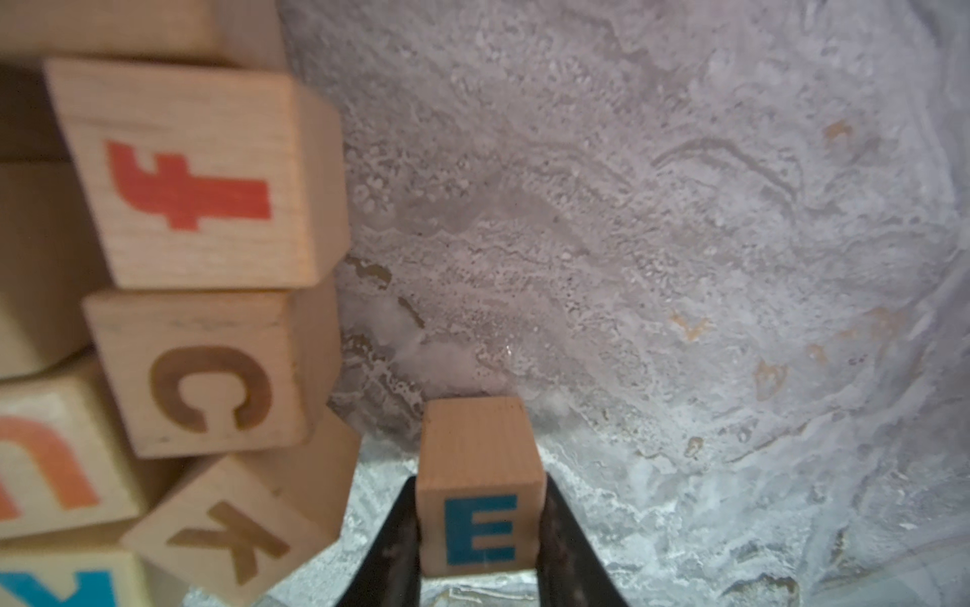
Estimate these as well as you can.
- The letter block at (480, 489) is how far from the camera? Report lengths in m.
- 0.075 m
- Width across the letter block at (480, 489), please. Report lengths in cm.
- 2.9 cm
